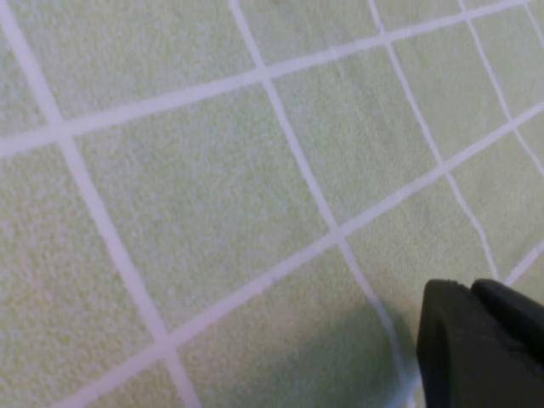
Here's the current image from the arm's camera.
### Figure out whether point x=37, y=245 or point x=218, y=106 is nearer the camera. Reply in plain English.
Of point x=218, y=106 and point x=37, y=245, the lower depth value goes to point x=37, y=245.

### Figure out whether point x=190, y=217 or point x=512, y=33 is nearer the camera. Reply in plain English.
Of point x=512, y=33 and point x=190, y=217, the lower depth value goes to point x=190, y=217.

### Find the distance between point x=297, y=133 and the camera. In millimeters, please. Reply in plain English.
Point x=297, y=133 is at a depth of 115 millimetres.

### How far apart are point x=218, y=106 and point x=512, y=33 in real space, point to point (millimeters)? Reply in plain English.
The 3D distance between point x=218, y=106 and point x=512, y=33 comes to 133 millimetres.

